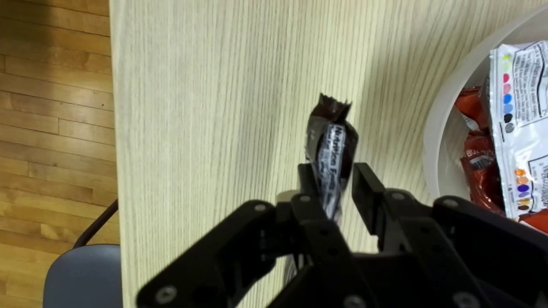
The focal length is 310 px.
### Which is nearer to us in this shot, the bar @ (332, 145) or the bowl @ (431, 140)?
Options: the bowl | the bar
the bar

### Which is nearer to us in this shot, the spot at pixel (90, 48) or the spot at pixel (275, 15)?
Options: the spot at pixel (275, 15) | the spot at pixel (90, 48)
the spot at pixel (275, 15)

### Which is nearer to us in this shot, the spot at pixel (150, 200) or the spot at pixel (221, 62)?
Options: the spot at pixel (150, 200) | the spot at pixel (221, 62)
the spot at pixel (221, 62)

### The spot at pixel (161, 124) is how far from the camera?
Options: 306 mm | 745 mm | 477 mm
306 mm

### Estimate depth: the table @ (192, 128).
Options: 451 mm | 670 mm | 304 mm
304 mm

### Along the viewing direction, how far away is the spot at pixel (134, 129)?
Options: 165 mm | 579 mm | 309 mm
309 mm

### Please verify whether the lens is less than 200 mm from the spot at pixel (281, 183).
Options: Yes | No
No

